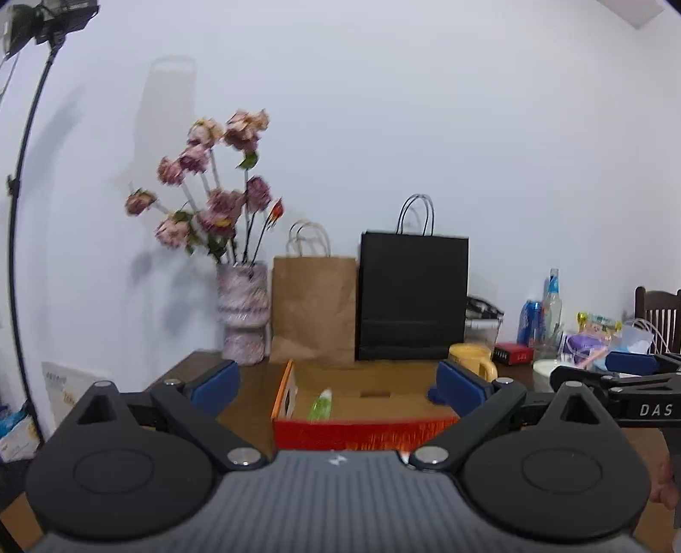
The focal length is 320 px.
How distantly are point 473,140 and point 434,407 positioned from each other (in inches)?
28.77

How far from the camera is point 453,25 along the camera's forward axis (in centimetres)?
78.9

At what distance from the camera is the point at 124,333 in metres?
0.822

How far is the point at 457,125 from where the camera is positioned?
0.812 metres

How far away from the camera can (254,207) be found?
63.3cm

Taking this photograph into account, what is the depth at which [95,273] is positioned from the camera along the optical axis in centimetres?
80.5

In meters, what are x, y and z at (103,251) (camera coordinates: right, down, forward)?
(-0.745, -0.083, 0.802)

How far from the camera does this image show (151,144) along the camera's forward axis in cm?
78.7

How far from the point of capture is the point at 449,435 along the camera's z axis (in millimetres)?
67

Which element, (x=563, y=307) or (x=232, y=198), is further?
(x=563, y=307)

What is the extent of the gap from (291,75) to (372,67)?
237 mm

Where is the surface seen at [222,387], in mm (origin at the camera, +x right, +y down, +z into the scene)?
(-49, 46, 120)

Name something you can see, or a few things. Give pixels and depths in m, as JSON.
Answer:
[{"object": "dark wooden table", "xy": [255, 397], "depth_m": 0.554}, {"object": "brown paper bag", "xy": [313, 311], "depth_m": 0.764}, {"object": "green tube", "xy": [322, 404], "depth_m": 0.496}, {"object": "yellow mug", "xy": [472, 358], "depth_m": 0.608}, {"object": "black paper bag", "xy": [412, 298], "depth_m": 0.725}, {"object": "shallow cardboard box", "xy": [362, 431], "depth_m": 0.353}]

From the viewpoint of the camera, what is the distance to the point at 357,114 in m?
0.803

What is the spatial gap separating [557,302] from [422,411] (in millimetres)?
600

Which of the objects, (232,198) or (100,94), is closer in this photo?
(232,198)

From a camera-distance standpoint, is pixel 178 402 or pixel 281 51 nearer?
pixel 178 402

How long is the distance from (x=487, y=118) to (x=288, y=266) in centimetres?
73.5
